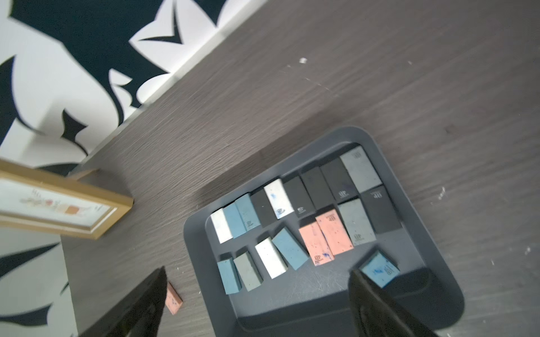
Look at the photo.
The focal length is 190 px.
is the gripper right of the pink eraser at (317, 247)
no

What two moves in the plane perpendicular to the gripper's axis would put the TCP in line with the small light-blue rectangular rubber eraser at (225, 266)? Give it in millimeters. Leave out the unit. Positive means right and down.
-55, 161

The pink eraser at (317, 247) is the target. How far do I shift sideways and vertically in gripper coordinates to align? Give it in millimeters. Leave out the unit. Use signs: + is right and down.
66, 92

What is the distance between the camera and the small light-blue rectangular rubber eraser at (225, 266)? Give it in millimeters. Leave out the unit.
285

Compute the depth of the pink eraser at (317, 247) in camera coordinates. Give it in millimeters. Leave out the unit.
228

